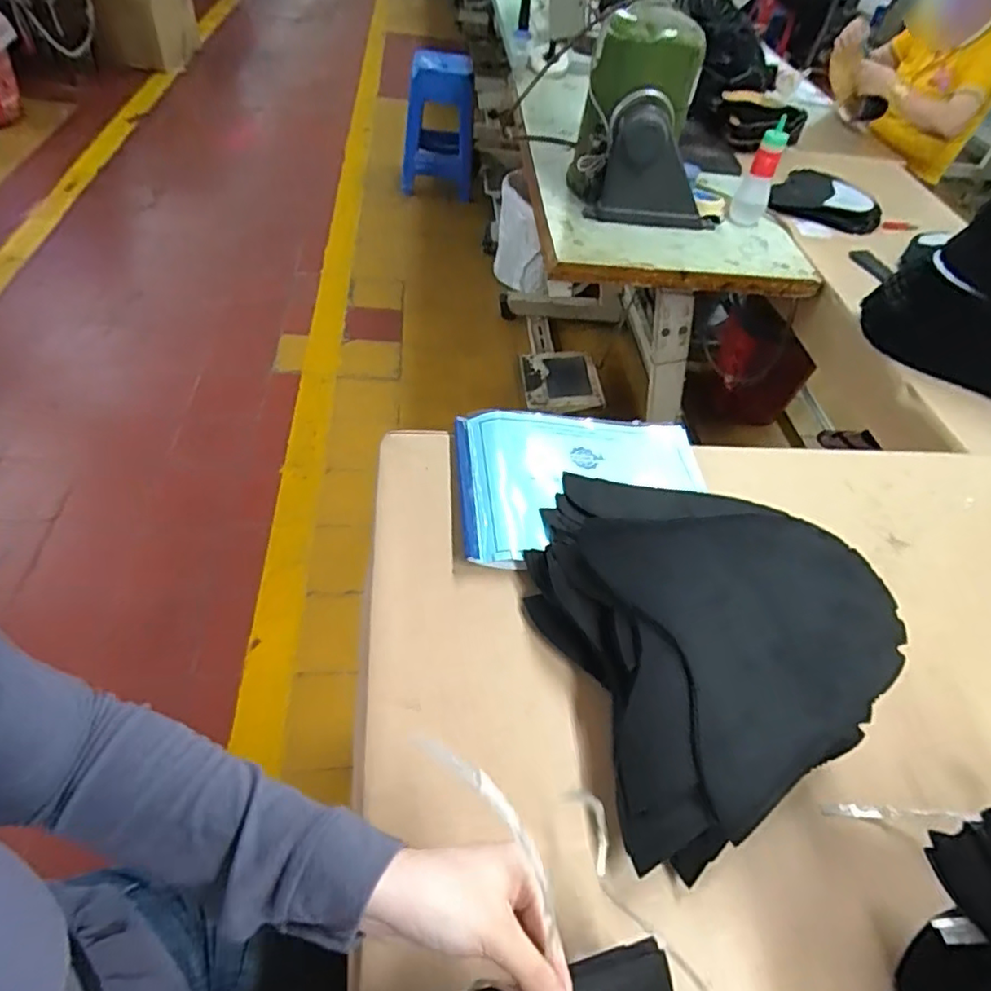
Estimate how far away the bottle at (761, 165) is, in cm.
127.7
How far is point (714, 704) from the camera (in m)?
0.512
